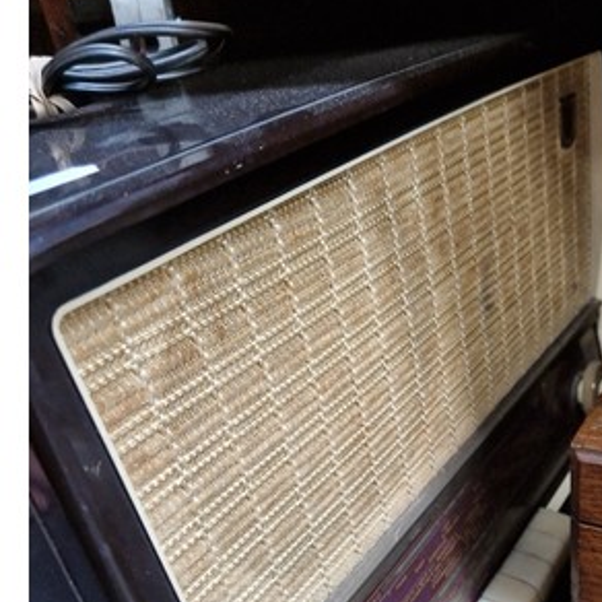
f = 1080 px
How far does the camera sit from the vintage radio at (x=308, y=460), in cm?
I'd say 48.8 cm.
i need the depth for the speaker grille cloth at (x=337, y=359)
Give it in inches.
19.6 in, roughly.
